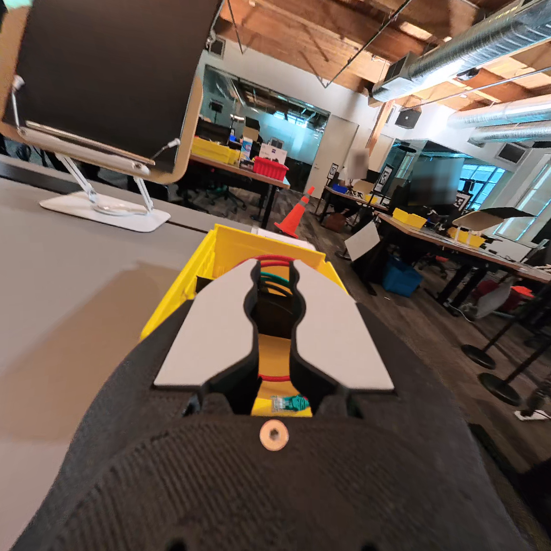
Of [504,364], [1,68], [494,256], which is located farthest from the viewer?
[494,256]

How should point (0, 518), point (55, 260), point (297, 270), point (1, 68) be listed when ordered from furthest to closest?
point (1, 68) > point (55, 260) > point (0, 518) > point (297, 270)

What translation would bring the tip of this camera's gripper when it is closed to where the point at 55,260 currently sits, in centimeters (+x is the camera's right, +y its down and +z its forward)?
(-33.9, -1.6, 21.2)

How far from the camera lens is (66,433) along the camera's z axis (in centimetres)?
18.6

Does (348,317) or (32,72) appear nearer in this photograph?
(348,317)

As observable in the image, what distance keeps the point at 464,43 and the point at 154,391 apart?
4.49 m

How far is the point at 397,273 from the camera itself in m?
2.47

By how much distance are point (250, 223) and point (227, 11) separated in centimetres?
513.2

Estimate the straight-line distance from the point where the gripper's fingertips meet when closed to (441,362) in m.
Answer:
2.09

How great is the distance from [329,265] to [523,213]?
2.36 metres

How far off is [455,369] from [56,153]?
7.637ft

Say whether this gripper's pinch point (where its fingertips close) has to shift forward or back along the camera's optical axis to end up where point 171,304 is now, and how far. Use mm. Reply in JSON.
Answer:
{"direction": "forward", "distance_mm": 70}

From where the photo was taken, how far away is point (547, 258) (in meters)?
2.57

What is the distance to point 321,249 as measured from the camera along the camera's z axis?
320.5cm

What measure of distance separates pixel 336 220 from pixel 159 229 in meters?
4.09

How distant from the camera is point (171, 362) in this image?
7.0cm

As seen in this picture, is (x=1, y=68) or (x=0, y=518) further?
(x=1, y=68)

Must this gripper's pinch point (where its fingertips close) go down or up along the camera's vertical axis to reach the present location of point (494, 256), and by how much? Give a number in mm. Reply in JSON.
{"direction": "up", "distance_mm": 165}

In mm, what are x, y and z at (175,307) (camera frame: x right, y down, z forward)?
(-98, 31, 227)

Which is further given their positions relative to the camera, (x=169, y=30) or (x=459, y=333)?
(x=459, y=333)

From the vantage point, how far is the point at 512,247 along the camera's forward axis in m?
4.87

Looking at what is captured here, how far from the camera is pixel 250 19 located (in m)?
4.91

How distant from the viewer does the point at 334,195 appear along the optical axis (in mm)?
4387

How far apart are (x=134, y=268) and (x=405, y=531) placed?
451 millimetres

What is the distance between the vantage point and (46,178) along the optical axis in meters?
0.62

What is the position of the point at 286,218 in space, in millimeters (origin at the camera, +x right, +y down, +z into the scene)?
(158, -788, 3212)

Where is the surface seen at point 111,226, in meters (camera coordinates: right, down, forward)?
(-0.358, -0.107, 0.505)
